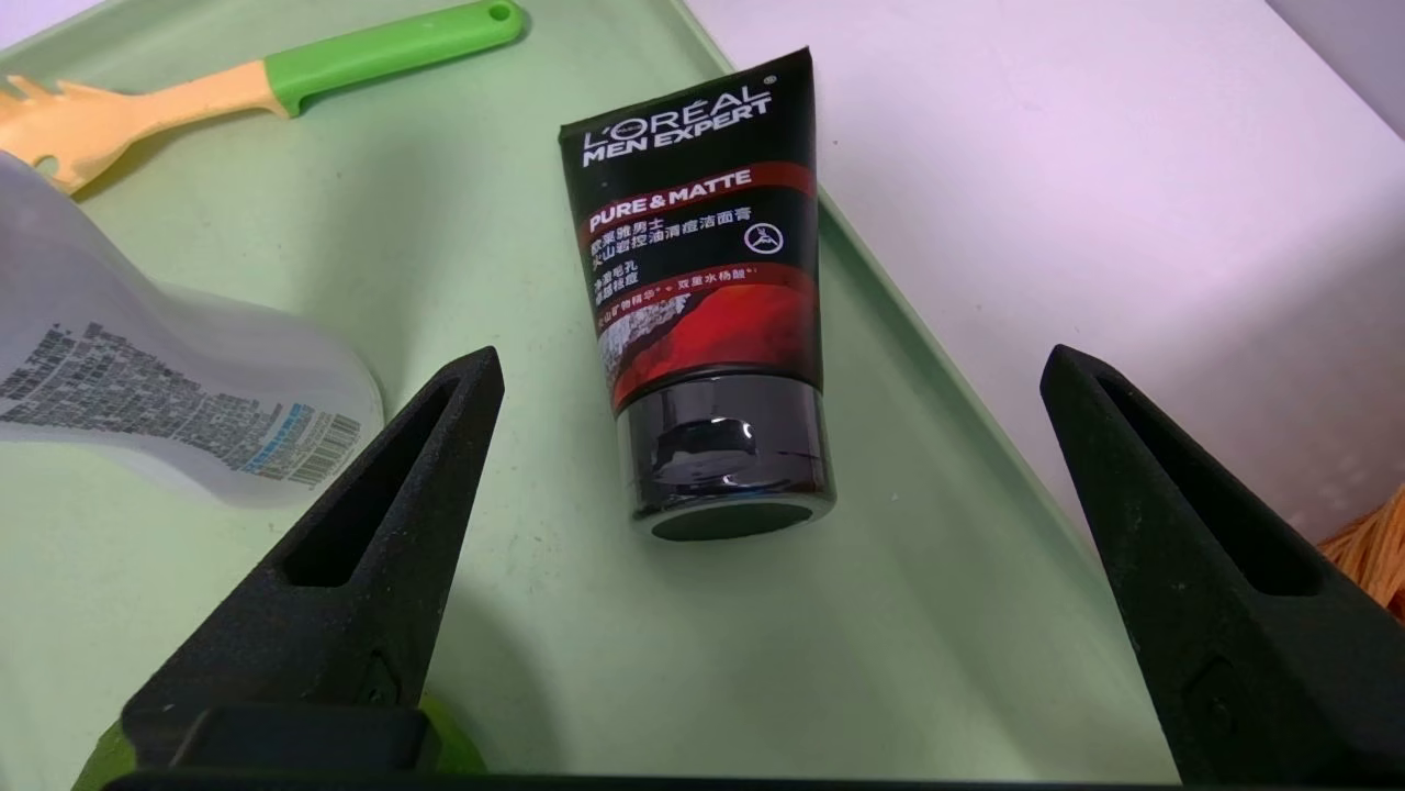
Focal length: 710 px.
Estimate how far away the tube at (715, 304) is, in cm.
16.9
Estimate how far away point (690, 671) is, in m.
0.18
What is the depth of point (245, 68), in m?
0.21
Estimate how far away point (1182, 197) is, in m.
0.21
